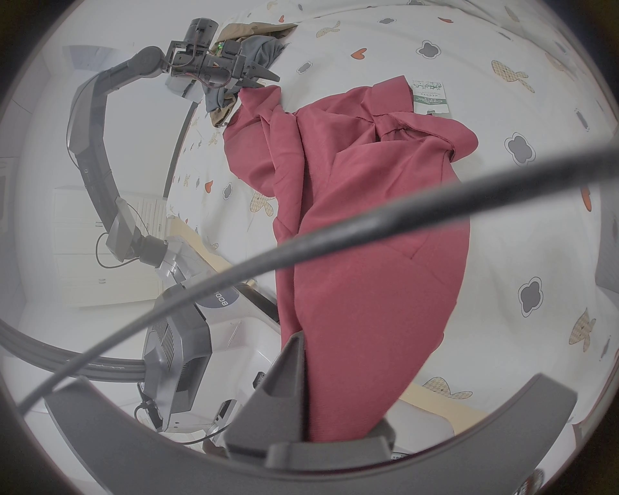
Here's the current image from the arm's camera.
Tell me the distance from the viewpoint to the point at (356,133). I need it in millimeters.

180 millimeters

Along the viewing direction, how far away is the point at (374,125) (millimeters)?

169 millimeters

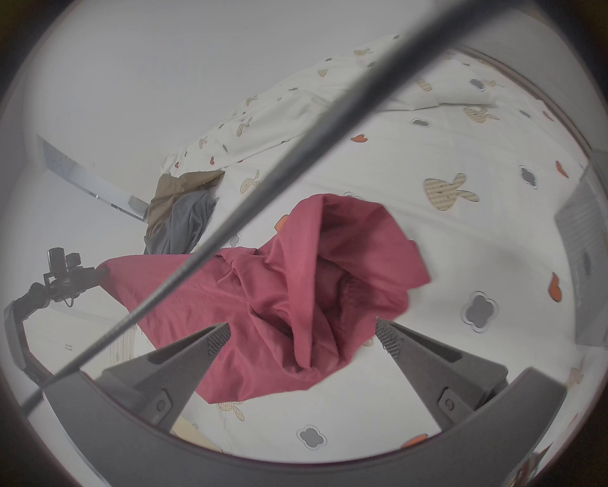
Tell me the distance from the viewpoint to the point at (302,111). I need it in millimeters.

381 millimeters

Along the viewing direction, how far away is the point at (430,299) (millimeters)?

163 millimeters

